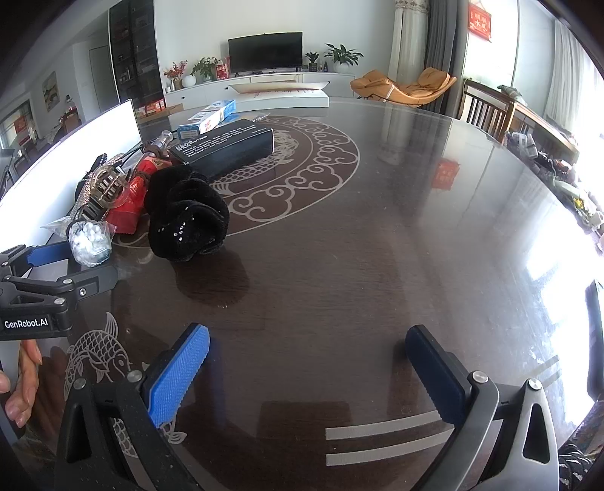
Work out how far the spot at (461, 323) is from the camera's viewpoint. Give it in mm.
116

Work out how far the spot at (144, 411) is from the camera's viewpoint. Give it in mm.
44

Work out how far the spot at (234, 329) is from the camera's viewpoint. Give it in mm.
117

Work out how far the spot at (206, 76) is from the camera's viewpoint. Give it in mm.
2071

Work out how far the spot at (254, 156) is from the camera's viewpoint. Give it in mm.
230

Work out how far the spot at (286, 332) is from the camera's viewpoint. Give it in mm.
117

